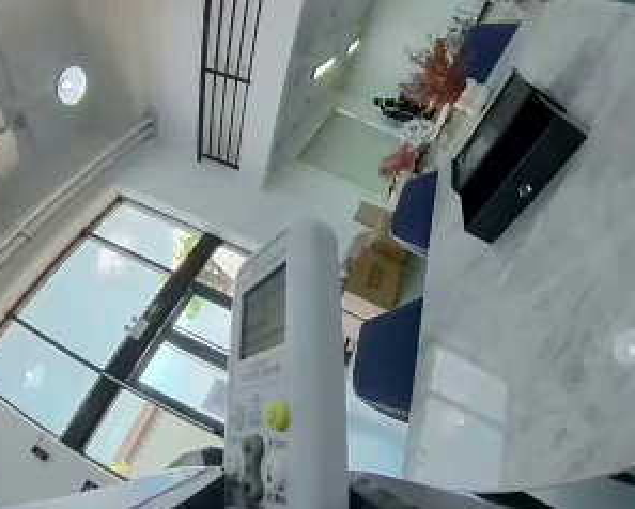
Looking at this photo, is the surface at (20, 368) farther from the camera than the white remote control @ (283, 465)?
A: Yes
B: No
Answer: A: Yes
Is the surface at (578, 366) farther from the camera than the surface at (178, 287), or is it the other way around?
A: the surface at (178, 287)
B: the surface at (578, 366)
Answer: A: the surface at (178, 287)
Next: the surface at (467, 251) or the surface at (84, 418), which is closer to the camera?
A: the surface at (467, 251)
B: the surface at (84, 418)
Answer: A: the surface at (467, 251)
The surface at (161, 274) vs the surface at (169, 129): is the first one farther from the camera?
A: No
B: Yes
Answer: A: No
